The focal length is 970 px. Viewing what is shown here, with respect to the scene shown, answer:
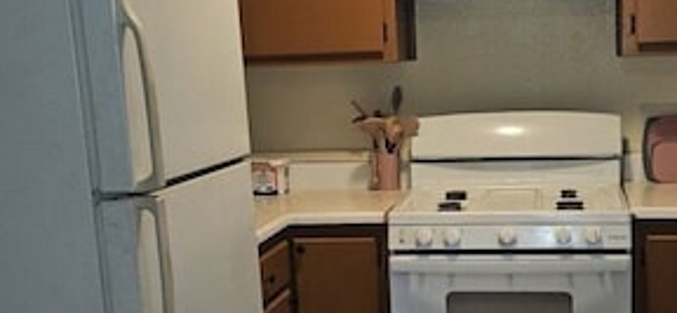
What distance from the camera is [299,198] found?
131 inches

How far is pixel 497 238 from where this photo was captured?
2837 mm

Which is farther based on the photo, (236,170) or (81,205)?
(236,170)

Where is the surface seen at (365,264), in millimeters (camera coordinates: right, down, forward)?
(85, 335, 2995)

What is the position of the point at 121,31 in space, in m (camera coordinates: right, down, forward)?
(-0.37, -0.21, 1.70)

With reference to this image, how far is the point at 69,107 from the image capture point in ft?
5.60

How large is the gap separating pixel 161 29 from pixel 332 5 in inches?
55.6

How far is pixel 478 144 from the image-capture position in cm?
334

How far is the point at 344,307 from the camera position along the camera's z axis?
3029 millimetres

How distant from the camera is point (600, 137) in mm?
3277

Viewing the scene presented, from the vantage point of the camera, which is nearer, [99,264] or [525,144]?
[99,264]

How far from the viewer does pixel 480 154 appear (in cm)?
333

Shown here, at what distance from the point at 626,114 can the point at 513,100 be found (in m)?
0.40

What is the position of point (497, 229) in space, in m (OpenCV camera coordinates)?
(0.47, 0.22, 2.84)

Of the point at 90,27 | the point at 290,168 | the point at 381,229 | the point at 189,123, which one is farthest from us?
the point at 290,168

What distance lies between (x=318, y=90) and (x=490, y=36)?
0.66 metres

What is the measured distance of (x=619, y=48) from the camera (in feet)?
10.6

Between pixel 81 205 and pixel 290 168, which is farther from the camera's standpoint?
pixel 290 168

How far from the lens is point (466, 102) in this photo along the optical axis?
353 centimetres

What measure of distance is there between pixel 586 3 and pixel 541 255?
3.43 feet

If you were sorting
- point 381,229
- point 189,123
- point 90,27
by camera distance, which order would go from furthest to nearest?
point 381,229 → point 189,123 → point 90,27

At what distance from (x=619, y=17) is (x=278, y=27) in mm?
1123

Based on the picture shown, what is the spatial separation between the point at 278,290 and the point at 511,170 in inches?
36.8
